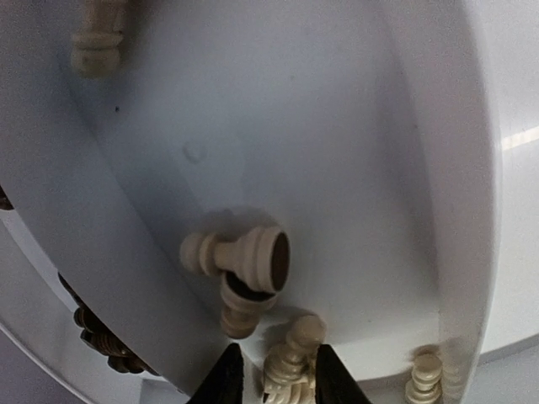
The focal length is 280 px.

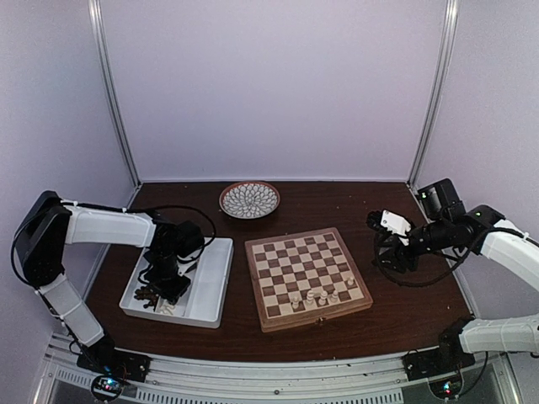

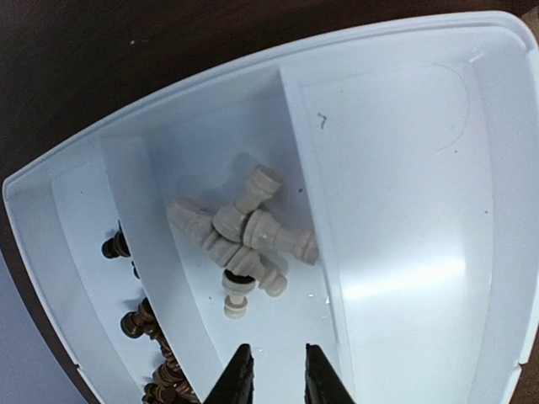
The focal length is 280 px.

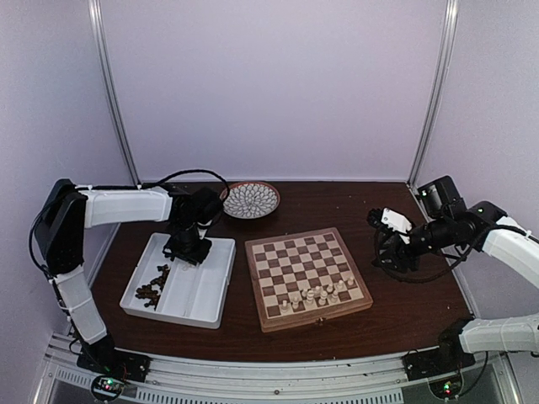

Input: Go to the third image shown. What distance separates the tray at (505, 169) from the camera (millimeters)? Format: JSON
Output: {"value_mm": 86}
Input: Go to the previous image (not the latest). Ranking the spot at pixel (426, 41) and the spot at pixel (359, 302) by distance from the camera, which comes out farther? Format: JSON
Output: {"value": "spot at pixel (359, 302)"}
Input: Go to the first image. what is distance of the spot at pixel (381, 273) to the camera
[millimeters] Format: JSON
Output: {"value_mm": 73}
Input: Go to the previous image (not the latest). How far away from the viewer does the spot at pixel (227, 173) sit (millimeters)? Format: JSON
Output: {"value_mm": 125}
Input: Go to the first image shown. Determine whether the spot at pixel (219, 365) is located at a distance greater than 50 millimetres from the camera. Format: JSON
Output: {"value": true}
